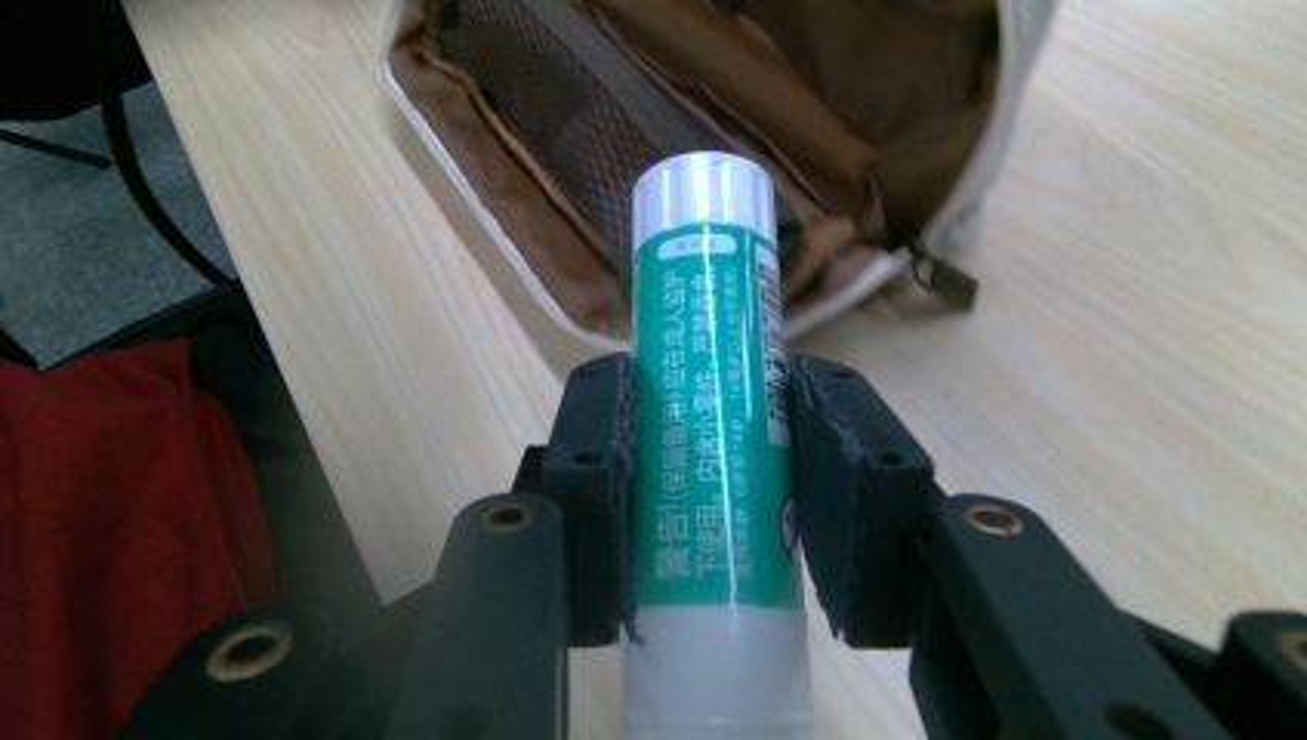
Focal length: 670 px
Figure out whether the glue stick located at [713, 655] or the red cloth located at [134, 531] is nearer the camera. The glue stick is nearer the lens.
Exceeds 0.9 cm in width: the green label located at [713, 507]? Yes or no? yes
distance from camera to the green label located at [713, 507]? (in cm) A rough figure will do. Around 9 cm.
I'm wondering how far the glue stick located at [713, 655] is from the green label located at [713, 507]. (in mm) About 18 mm.
